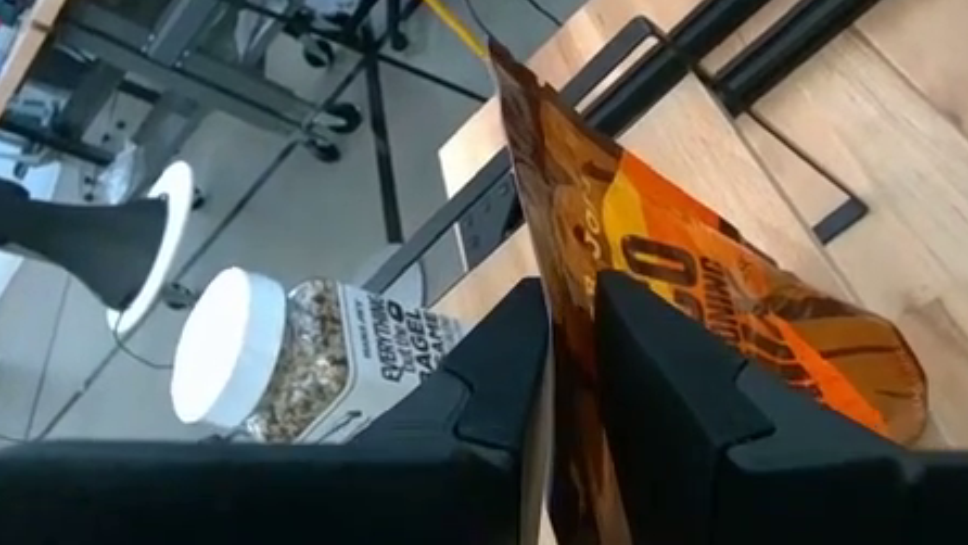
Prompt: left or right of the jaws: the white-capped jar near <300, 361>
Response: left

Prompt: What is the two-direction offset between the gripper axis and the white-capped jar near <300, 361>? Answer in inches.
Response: left: 2.8 in and down: 2.3 in

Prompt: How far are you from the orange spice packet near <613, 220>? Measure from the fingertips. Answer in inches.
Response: about 0.6 in

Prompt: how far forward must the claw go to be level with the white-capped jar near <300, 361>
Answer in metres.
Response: about 0.070 m

